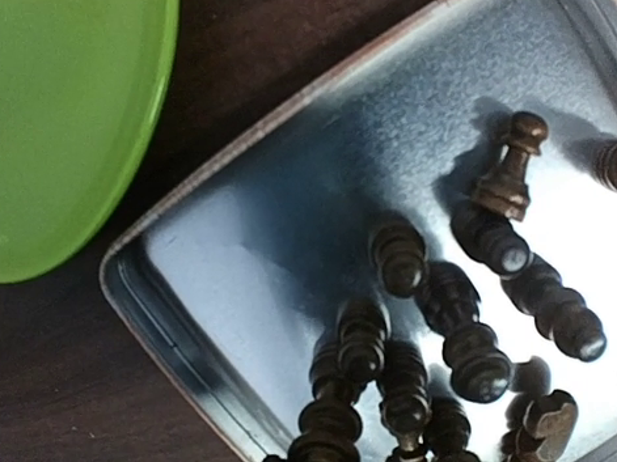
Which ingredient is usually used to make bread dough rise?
Yeast
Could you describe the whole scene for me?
A silvery metal tray with rounded corners sits on a dark brown wooden surface, and a number of dark chess pieces are lying in it. Light reflects brightly off the metal on the right side, while shadows fall across the middle. Part of a smooth, bright green object with a curved edge shows at the upper left.
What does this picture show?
It shows dark chess pieces lying in a shiny metal tray on a dark wooden surface, with part of a bright green round object beside it.
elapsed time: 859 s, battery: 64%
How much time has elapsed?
859 seconds
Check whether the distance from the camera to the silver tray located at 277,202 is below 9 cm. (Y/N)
N
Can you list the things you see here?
A metal tray, several dark chess pieces, a green round object and a dark wooden surface.
